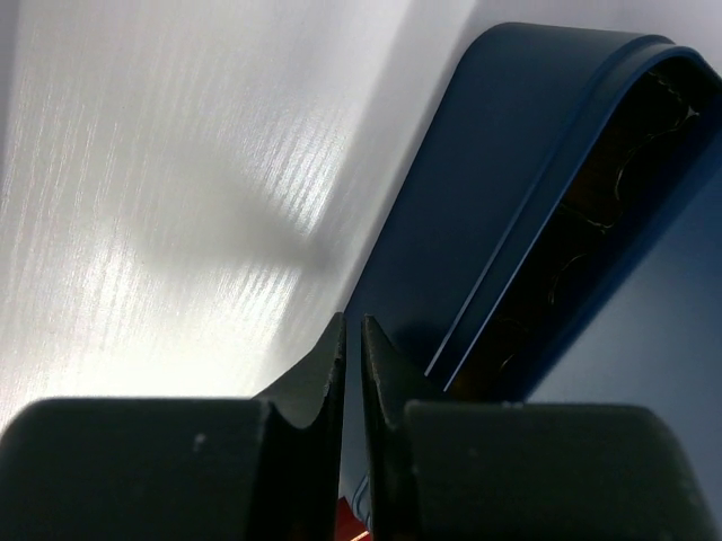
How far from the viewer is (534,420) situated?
3.4cm

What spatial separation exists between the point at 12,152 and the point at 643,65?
0.508ft

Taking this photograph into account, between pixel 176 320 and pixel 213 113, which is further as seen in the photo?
pixel 176 320

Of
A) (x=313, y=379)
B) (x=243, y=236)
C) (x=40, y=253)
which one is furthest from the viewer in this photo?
(x=243, y=236)

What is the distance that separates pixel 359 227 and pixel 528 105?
69 millimetres

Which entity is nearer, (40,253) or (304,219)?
(40,253)

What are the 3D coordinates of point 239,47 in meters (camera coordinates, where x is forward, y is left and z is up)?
(0.117, 0.033, 0.060)

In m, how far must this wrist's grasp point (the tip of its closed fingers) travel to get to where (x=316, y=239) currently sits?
0.034

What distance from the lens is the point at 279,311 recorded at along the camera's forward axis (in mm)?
165

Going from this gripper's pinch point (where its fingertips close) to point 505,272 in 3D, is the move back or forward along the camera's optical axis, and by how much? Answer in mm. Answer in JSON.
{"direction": "back", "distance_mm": 30}

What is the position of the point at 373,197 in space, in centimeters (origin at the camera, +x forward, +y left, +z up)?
(15.9, -0.4, 2.7)

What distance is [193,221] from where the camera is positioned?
5.30 inches

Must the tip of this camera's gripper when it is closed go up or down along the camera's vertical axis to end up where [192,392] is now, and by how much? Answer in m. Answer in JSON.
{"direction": "down", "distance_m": 0.027}

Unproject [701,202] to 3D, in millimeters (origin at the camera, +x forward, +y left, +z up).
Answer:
(131, -101, 21)

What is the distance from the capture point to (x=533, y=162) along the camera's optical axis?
118mm

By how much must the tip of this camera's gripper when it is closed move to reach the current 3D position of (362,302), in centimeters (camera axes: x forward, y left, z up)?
(1.7, -0.4, 0.7)

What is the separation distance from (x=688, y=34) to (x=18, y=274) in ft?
0.871

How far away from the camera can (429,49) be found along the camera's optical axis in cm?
14.1

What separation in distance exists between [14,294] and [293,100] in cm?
9.6

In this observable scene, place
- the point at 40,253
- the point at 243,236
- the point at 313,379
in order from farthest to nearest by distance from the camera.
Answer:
the point at 243,236, the point at 40,253, the point at 313,379

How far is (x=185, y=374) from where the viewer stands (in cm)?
16.1

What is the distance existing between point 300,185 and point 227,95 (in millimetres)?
35

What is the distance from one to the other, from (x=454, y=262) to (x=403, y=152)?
4.6cm

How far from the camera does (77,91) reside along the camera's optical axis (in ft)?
0.350

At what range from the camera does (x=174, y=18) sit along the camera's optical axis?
0.108m

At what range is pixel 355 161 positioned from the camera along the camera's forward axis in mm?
149

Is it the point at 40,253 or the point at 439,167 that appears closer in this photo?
the point at 40,253
